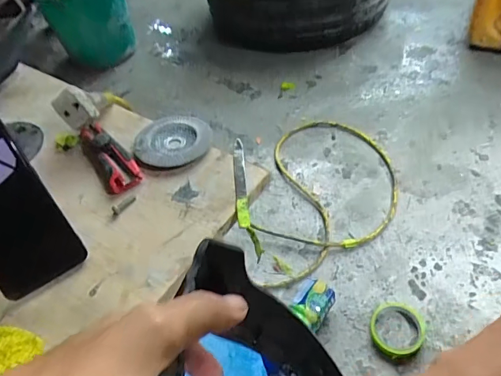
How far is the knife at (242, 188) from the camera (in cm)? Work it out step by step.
Opposite edges: (236, 138), (244, 227)
True span across the line of sight ≈ 10.4 cm
Span in the image = √((244 - 236)² + (227 - 138)²) = 89 px
Focal length ≈ 410 px
Distance = focal length × true span / span in the image = 410 × 10.4 / 89 = 47.9 cm
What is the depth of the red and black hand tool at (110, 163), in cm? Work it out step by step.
Opposite edges: (90, 124), (129, 189)
True span across the line of sight ≈ 9.2 cm
Span in the image = √((129 - 90)² + (189 - 124)²) = 76 px
Distance = focal length × true span / span in the image = 410 × 9.2 / 76 = 49.6 cm
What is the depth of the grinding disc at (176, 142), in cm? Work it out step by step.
Opposite edges: (132, 151), (212, 132)
True span across the line of sight ≈ 10.3 cm
Span in the image = √((212 - 132)² + (151 - 132)²) = 82 px
Distance = focal length × true span / span in the image = 410 × 10.3 / 82 = 51.5 cm
